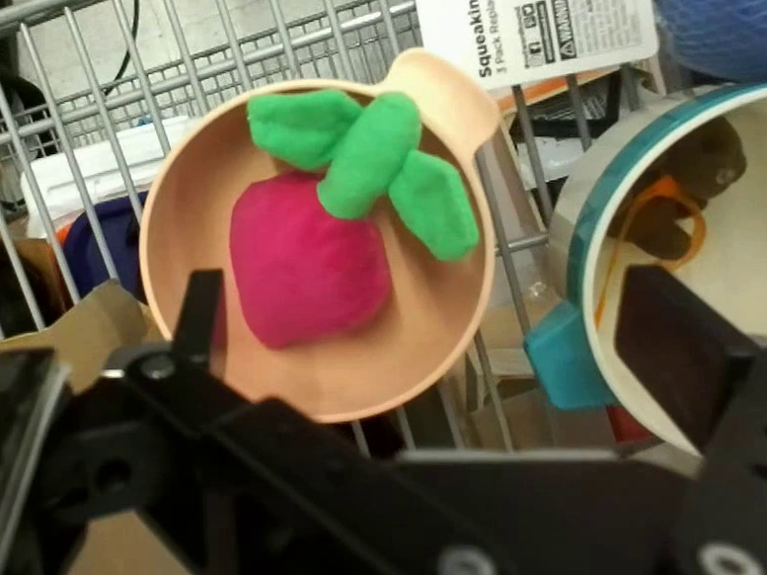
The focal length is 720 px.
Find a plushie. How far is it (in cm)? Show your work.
Position in the image: (307, 268)
Endpoints: (322, 90), (370, 320)
Apparent span = √((370 - 322)² + (320 - 90)²) = 235 px
Actual span ≈ 8.1 cm
Distance = focal length · actual span / apparent span = 720 · 8.1 / 235 = 24.8 cm
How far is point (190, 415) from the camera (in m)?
0.100
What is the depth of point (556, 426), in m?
0.303
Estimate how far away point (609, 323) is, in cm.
24.7
